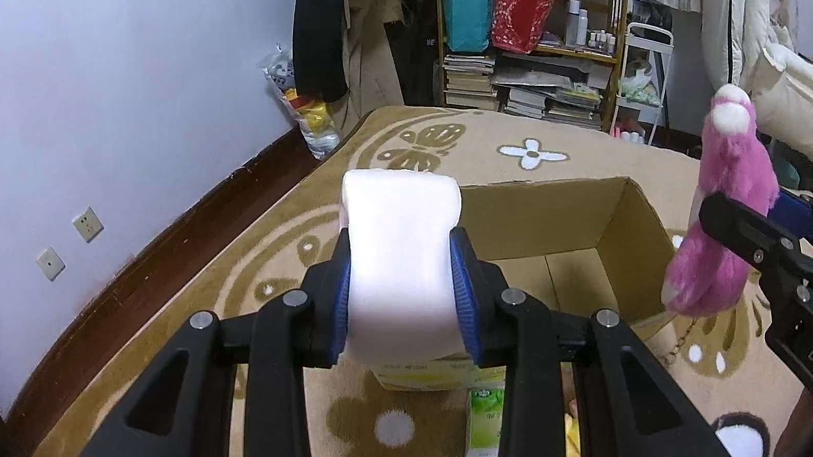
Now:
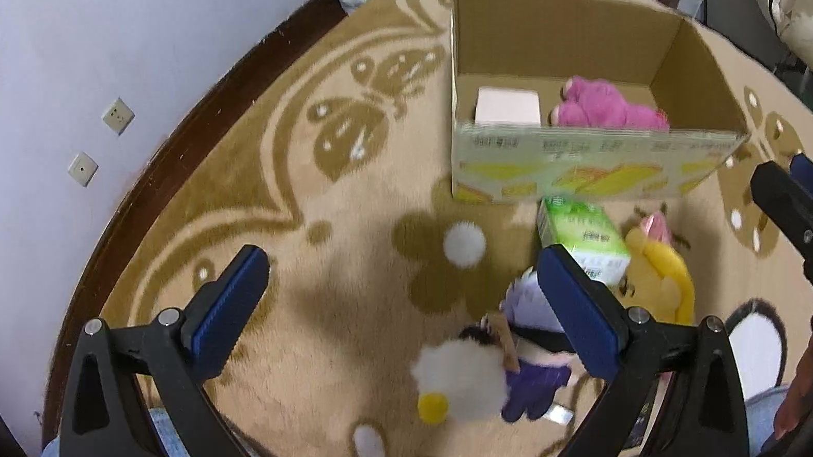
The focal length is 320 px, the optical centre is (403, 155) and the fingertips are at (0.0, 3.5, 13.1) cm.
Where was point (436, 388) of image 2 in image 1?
out of view
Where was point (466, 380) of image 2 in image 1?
out of view
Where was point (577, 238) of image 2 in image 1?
[491, 436]
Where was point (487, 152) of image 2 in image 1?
[399, 371]
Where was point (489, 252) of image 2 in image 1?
[418, 435]
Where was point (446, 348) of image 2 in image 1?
out of view
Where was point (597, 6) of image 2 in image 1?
[535, 190]
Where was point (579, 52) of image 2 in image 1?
[521, 231]
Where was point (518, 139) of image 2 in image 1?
[425, 364]
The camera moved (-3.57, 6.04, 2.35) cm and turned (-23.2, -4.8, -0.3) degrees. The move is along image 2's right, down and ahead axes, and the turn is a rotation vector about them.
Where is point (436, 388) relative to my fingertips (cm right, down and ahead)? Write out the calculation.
Match in image 1: out of view, so can't triangulate
Depth by eye ≈ 14.1 cm
Right of the camera ≈ 1.8 cm
Down from the camera ≈ 12.8 cm
Offset = (right, down, depth) - fingertips = (1.8, 12.8, 14.1) - (0.0, 3.5, 13.1) = (1.8, 9.3, 1.0) cm
Is that point where the fingertips would close? no
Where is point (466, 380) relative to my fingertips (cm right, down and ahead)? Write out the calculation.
Match in image 1: out of view, so can't triangulate
Depth by eye ≈ 13.9 cm
Right of the camera ≈ 3.4 cm
Down from the camera ≈ 12.1 cm
Offset = (right, down, depth) - fingertips = (3.4, 12.1, 13.9) - (0.0, 3.5, 13.1) = (3.4, 8.6, 0.8) cm
Is that point where the fingertips would close? no
